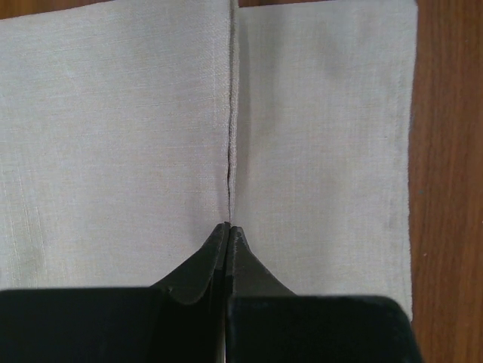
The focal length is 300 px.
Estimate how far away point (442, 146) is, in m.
0.21
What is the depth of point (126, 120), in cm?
19.9
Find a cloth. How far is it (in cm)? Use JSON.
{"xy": [326, 67], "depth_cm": 19.9}
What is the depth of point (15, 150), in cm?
20.6
